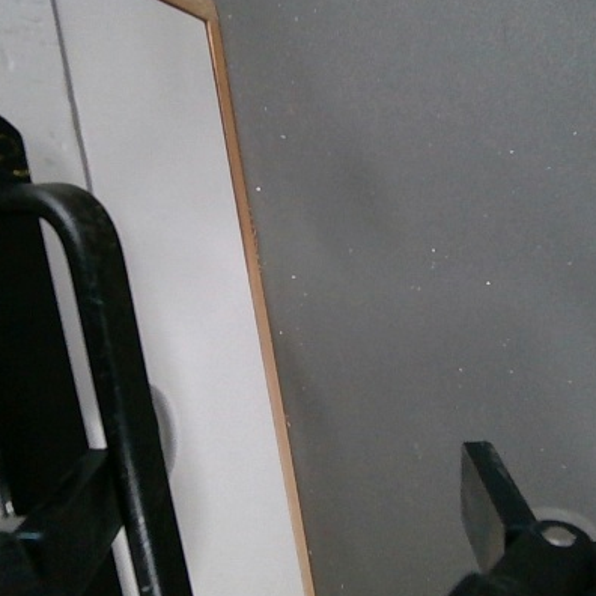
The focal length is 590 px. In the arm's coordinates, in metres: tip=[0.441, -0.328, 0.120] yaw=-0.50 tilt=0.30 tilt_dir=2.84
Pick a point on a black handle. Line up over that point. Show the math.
Black handle: at (100, 345)
Where the gripper would land: (385, 351)
Gap right in the picture ≈ -0.034 m
Gap up in the picture ≈ 0.048 m
Picture right, in the arm's axes = (cos(yaw), sin(yaw)) = (cos(-0.50), sin(-0.50)) = (0.878, -0.479)
Picture up, in the arm's axes = (-sin(yaw), cos(yaw)) = (0.479, 0.878)
Move = gap right * picture right + gap up * picture up = -0.034 * (0.878, -0.479) + 0.048 * (0.479, 0.878) = (-0.007, 0.058) m
Goal = tip + move = (0.441, -0.328) + (-0.007, 0.058) = (0.434, -0.270) m
Length of the move = sqrt((-0.007)^2 + 0.058^2) = 0.058 m
Lined up before the move (within 0.02 m)? 0.058 >= 0.02, so no
